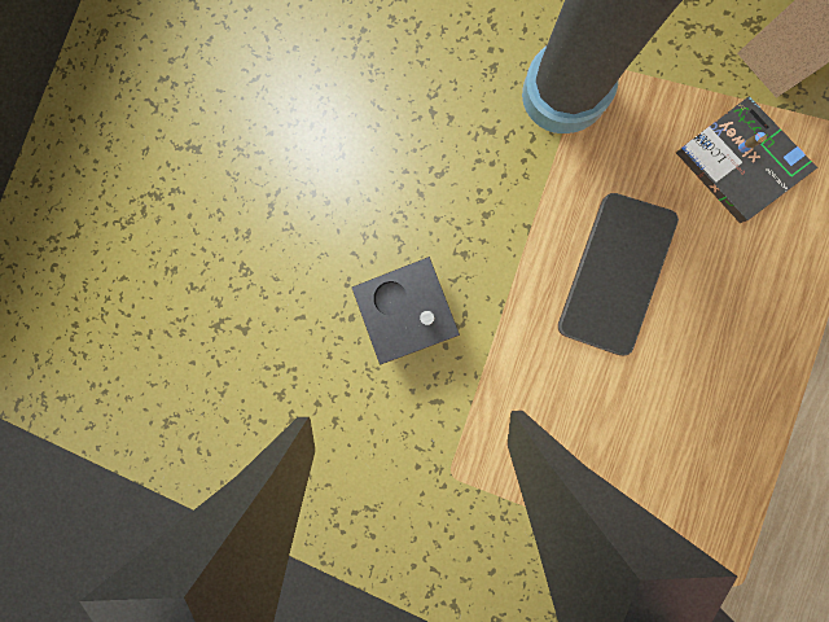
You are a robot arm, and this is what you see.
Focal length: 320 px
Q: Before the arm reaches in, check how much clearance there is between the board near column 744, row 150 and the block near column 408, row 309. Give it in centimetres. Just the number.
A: 27.6
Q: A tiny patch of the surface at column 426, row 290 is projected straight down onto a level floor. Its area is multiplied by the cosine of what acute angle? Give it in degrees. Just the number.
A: 0
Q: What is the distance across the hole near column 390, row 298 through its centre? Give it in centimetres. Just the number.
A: 3.1
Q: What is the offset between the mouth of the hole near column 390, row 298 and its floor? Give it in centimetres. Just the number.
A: 0.9
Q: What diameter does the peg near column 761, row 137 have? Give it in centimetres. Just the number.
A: 1.0
